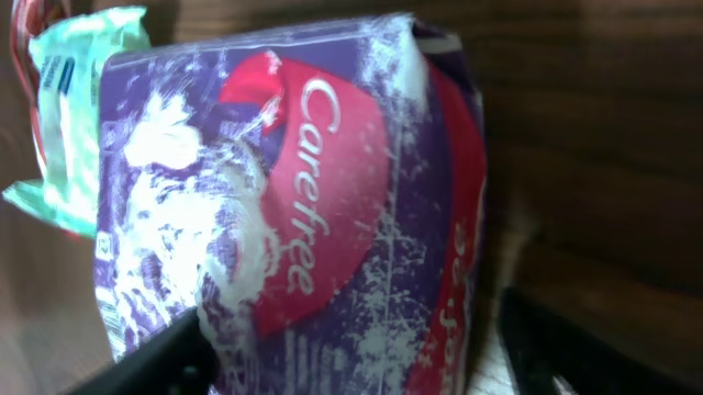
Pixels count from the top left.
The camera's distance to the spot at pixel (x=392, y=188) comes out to 6.3 centimetres.
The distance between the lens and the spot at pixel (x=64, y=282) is 30.0 centimetres.
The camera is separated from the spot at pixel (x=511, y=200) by 10.1 centimetres.
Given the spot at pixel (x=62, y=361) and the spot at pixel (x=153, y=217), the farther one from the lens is the spot at pixel (x=62, y=361).
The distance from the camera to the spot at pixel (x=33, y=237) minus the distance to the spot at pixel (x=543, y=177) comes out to 23.6 centimetres.
